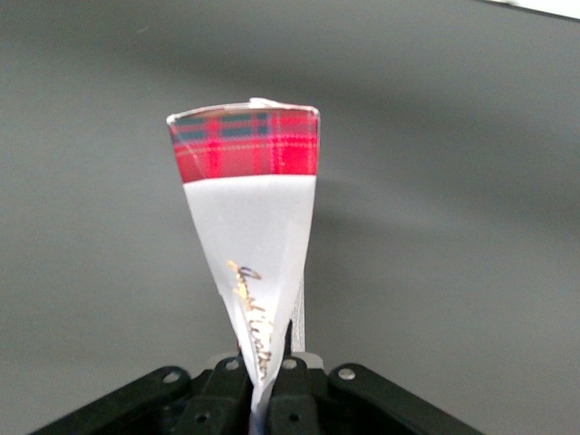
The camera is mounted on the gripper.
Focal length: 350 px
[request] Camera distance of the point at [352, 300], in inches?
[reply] 14.9 inches
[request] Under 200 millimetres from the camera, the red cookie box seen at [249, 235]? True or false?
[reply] true
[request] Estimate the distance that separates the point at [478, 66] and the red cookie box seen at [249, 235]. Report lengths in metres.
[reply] 0.350 metres
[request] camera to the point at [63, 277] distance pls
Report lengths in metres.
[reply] 0.363 metres
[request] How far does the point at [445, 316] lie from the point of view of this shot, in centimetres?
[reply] 38.5 centimetres
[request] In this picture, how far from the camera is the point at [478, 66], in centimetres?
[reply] 34.8 centimetres
